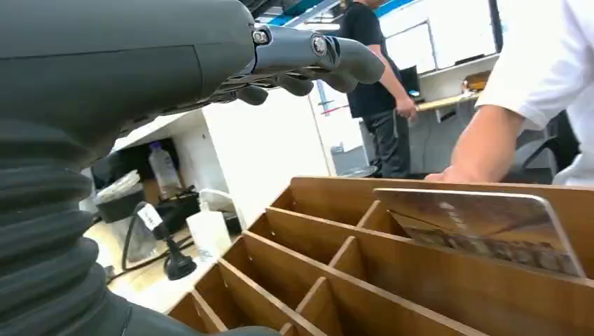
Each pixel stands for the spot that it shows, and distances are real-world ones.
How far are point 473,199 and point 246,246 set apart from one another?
0.16m

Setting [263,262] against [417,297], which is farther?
[263,262]

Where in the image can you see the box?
(365, 274)

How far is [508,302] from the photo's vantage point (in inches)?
3.78

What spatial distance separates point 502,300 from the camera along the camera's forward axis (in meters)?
0.10

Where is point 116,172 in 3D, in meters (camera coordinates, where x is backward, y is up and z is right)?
(-0.934, -0.008, -0.554)

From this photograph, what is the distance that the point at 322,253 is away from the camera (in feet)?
0.58

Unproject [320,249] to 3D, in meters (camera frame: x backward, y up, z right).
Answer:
(-0.179, -0.047, 0.014)

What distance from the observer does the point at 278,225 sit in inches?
8.40

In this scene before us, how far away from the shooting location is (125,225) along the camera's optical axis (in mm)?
572

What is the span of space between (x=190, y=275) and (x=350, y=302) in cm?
31.4

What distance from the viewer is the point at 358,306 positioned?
0.12 meters

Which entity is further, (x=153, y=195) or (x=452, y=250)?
(x=153, y=195)

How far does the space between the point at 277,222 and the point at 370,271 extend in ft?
0.27

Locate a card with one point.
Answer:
[484,224]

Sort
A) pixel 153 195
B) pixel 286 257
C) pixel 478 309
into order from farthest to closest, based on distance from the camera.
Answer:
pixel 153 195 → pixel 286 257 → pixel 478 309

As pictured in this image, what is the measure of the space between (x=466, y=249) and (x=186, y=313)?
178 millimetres

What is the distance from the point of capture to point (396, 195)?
0.10 metres

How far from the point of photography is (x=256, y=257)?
8.03 inches
